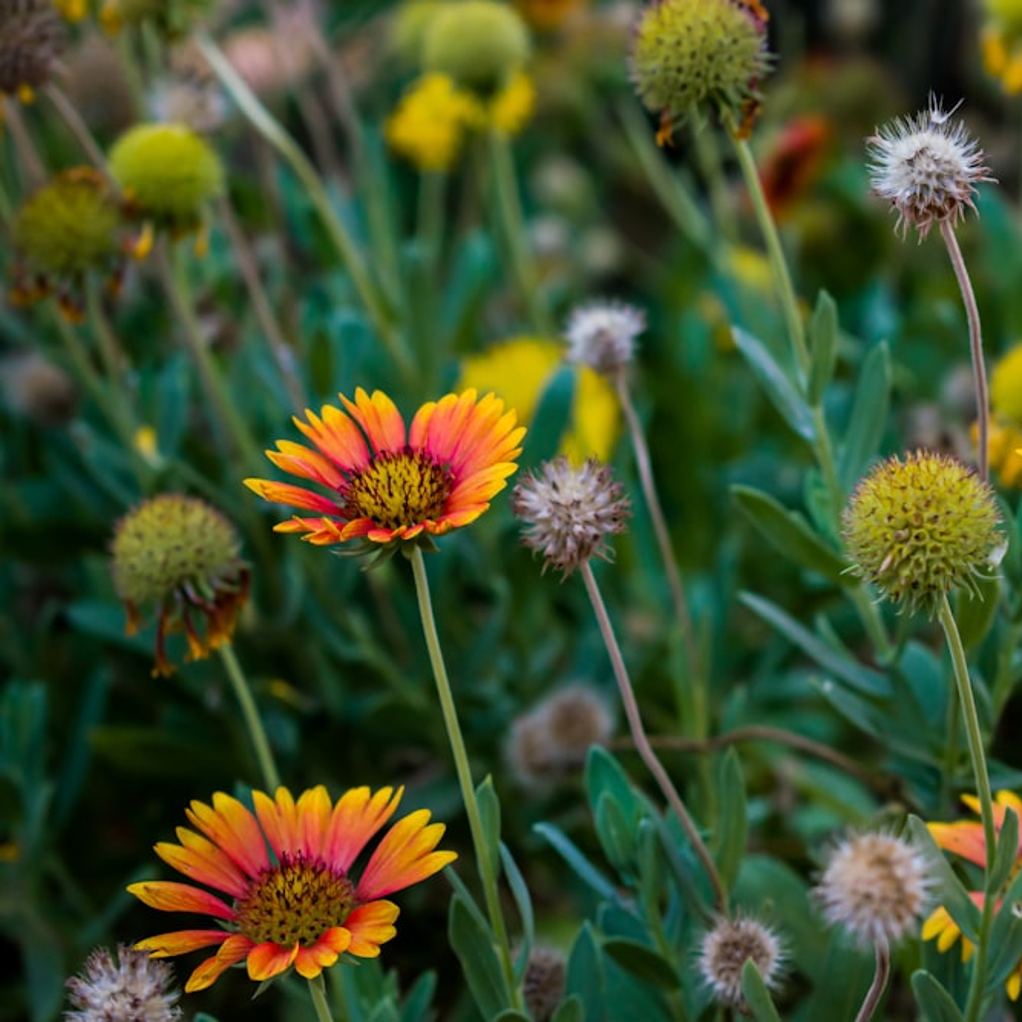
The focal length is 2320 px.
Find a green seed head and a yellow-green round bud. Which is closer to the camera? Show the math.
Green seed head: at (921, 527), depth ~ 41.0 cm
Yellow-green round bud: at (180, 572), depth ~ 48.5 cm
Comparison: 41.0 < 48.5
Closer to the camera: green seed head
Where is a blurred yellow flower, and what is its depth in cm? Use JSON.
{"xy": [529, 383], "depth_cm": 65.9}
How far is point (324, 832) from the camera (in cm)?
42.6
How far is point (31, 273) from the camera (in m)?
0.552
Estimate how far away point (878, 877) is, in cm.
39.6
